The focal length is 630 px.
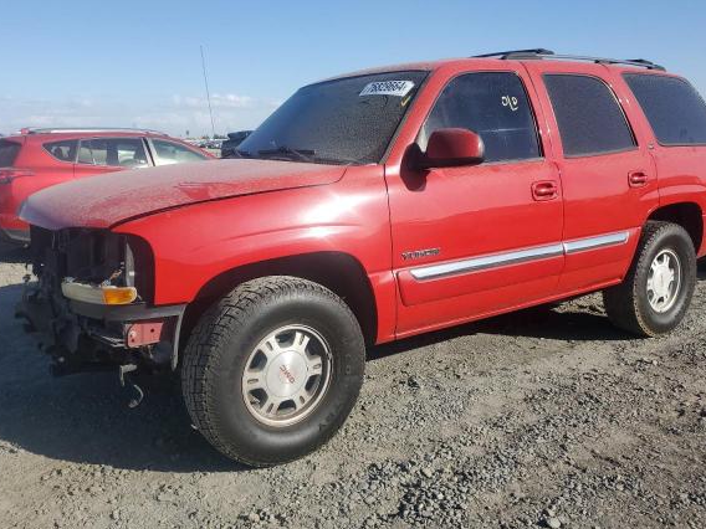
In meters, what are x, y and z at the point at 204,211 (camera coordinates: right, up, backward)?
(-0.63, 0.23, -2.69)

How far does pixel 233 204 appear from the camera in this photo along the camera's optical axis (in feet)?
9.03

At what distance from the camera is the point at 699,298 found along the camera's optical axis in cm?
576

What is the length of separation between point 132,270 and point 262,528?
3.81 ft

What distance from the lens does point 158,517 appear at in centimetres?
255

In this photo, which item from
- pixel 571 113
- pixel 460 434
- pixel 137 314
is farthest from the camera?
pixel 571 113

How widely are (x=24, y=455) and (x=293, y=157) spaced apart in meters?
2.04

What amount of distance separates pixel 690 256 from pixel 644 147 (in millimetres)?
999

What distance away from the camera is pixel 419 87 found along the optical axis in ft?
11.4

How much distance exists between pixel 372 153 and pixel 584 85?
1855mm

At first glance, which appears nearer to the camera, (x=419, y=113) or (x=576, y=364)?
(x=419, y=113)

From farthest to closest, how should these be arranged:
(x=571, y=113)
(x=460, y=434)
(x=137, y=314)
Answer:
(x=571, y=113) > (x=460, y=434) > (x=137, y=314)

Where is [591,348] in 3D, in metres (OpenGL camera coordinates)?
(1.67, -0.59, -4.43)

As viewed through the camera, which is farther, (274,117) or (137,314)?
(274,117)

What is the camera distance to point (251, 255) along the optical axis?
2758 mm

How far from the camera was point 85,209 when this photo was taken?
2858mm

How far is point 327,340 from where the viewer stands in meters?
3.01

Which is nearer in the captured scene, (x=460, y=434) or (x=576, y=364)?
(x=460, y=434)

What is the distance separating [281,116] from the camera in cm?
419

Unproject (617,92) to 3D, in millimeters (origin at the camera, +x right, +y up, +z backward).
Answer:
(1852, 1208, -4387)

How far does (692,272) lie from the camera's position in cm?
479

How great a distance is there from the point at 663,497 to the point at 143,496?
216 centimetres

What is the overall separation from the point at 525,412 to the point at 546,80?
2087mm
